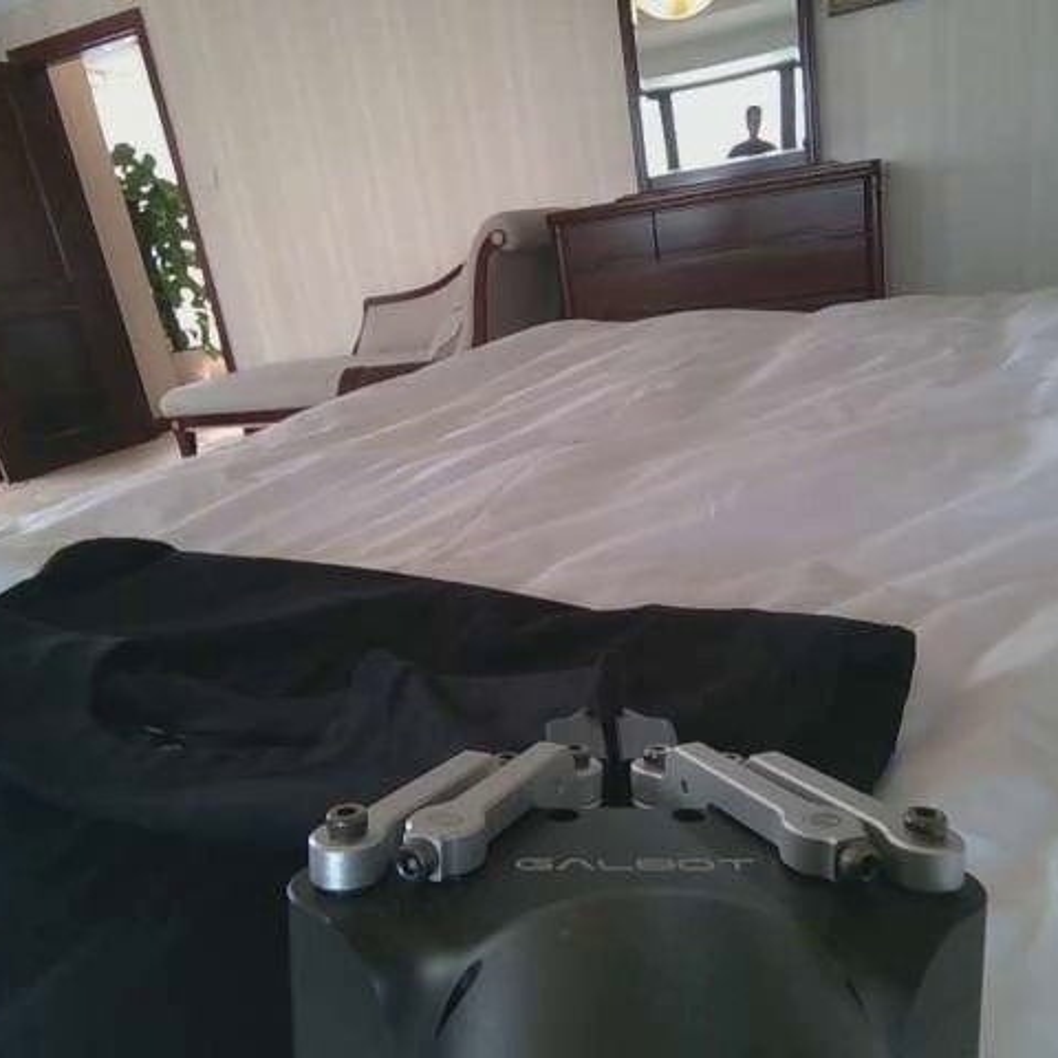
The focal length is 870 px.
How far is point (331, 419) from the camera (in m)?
1.054
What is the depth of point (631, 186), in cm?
351.0
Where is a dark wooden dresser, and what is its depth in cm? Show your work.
Location: (785, 241)
Edges: (563, 278), (880, 227)
Size in pixels = √((880 - 563)² + (278 - 227)²) = 321 px
True size ≈ 112.3 cm
Depth = focal length × true size / size in pixels = 870 × 112.3 / 321 = 304.4 cm
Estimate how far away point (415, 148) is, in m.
3.795
